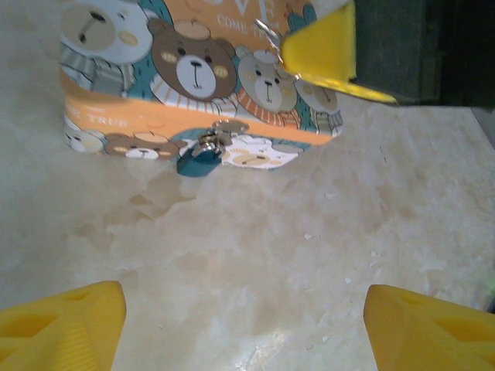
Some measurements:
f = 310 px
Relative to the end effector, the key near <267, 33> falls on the right.
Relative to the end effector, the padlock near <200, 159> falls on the left.
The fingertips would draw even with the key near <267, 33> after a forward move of 6 inches.
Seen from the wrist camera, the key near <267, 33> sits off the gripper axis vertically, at 3 inches up.
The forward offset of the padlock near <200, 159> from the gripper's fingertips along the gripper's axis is 5 inches.
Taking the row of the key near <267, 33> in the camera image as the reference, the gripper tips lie below it.
